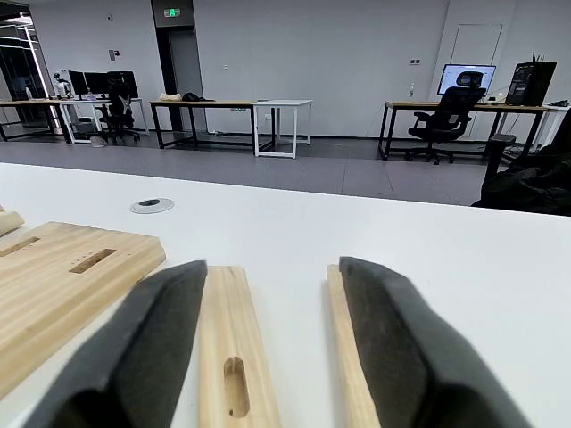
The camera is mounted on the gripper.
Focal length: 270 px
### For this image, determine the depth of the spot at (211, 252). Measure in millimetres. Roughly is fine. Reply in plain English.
I'd say 269 mm.

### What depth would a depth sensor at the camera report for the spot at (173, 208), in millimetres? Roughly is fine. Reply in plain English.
It's roughly 368 mm from the lens.

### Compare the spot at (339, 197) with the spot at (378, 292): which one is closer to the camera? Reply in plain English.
Should be the spot at (378, 292).

